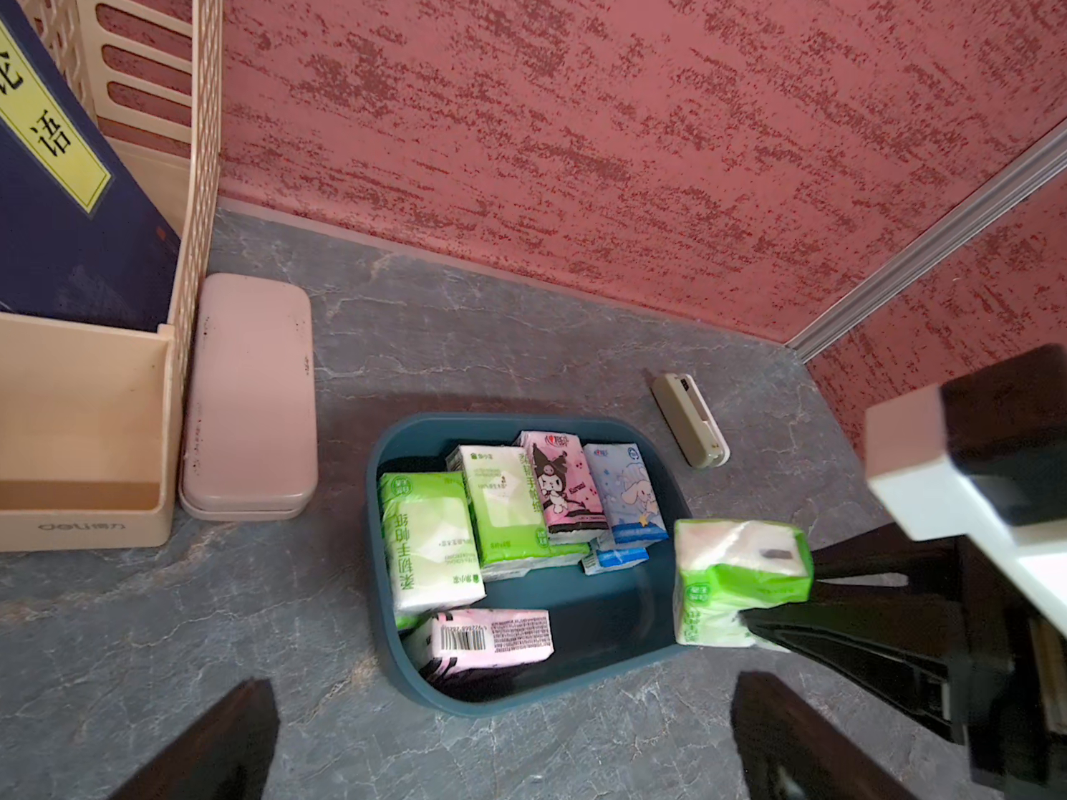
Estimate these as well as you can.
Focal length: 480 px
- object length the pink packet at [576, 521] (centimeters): 7.7
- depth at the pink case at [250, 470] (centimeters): 27.6
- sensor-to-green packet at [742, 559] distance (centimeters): 19.7
